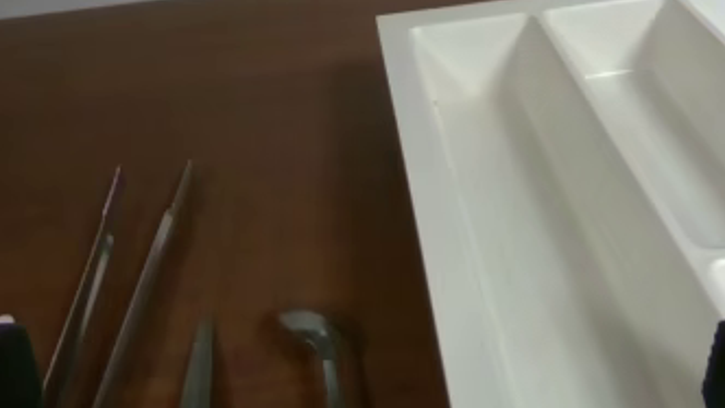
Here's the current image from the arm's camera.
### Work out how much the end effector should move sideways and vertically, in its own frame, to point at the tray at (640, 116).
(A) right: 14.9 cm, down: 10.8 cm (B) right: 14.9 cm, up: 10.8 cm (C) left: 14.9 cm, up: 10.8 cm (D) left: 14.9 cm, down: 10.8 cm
A

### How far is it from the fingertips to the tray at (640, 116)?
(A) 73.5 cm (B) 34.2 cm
B

